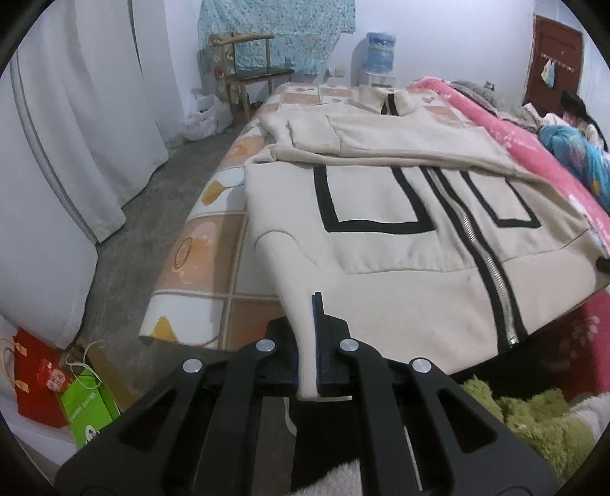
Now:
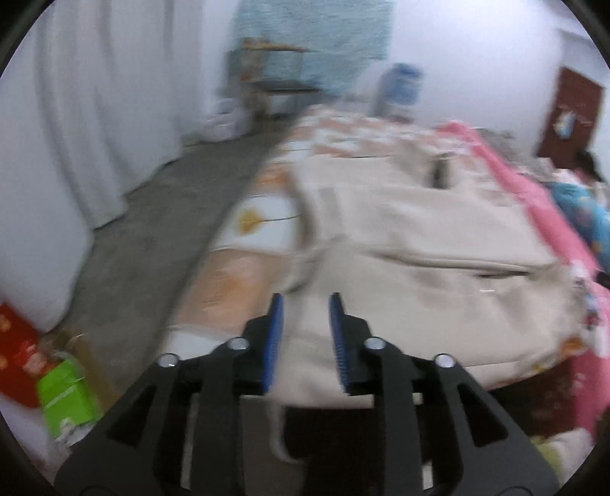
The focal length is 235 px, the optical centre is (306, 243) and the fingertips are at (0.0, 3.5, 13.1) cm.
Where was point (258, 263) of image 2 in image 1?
[219, 224]
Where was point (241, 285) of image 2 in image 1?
[203, 246]
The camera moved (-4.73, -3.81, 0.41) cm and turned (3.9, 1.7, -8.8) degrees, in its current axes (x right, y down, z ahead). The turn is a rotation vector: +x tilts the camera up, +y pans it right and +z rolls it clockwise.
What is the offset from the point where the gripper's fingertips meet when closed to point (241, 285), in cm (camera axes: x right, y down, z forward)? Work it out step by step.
In image 1: (203, 246)
Lens distortion: too large to triangulate
Depth by eye ≈ 21.1 cm
Right of the camera ≈ -6.1 cm
Down from the camera ≈ 4.0 cm
Offset = (right, down, depth) - fingertips = (-6.1, 4.0, 21.1) - (0.0, 3.5, 13.1) = (-6.1, 0.5, 8.0) cm
Between the fingers? no
